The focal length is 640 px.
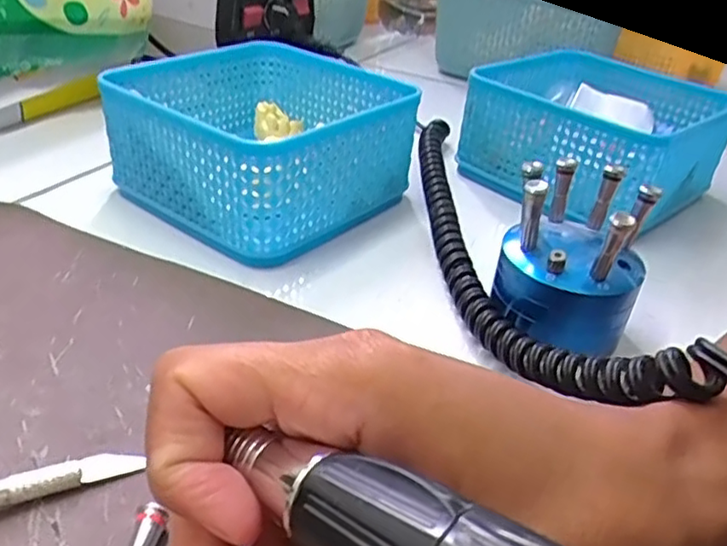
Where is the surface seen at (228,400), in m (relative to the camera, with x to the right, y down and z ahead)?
(-0.029, 0.027, 0.137)

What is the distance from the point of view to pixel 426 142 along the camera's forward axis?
429 millimetres

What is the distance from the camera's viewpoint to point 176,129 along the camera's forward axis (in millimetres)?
302

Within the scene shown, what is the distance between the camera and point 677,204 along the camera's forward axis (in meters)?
0.38

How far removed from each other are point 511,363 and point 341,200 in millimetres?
131

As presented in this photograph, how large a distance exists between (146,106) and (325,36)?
36.8 cm

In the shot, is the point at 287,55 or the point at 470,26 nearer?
the point at 287,55

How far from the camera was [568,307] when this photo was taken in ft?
0.84

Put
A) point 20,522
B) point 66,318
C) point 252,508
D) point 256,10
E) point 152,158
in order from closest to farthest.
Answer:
1. point 252,508
2. point 20,522
3. point 66,318
4. point 152,158
5. point 256,10

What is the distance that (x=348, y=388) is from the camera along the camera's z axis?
13.6 centimetres

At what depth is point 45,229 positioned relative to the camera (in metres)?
0.32

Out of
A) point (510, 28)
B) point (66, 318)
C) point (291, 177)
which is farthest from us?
point (510, 28)

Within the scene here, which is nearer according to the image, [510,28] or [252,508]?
[252,508]

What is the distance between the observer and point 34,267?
0.952 ft

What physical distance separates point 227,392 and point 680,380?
120 mm

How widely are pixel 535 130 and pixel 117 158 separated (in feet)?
0.76

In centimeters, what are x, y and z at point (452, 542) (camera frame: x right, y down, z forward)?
(1.4, 4.4, 10.5)

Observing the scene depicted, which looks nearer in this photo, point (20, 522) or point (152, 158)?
point (20, 522)

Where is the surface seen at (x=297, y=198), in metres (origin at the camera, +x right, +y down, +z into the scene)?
(-0.031, -0.035, 0.302)

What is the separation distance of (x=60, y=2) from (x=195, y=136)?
0.20m

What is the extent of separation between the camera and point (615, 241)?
23.8 cm

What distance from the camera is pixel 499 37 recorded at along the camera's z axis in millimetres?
599

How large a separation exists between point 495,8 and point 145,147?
1.292 feet
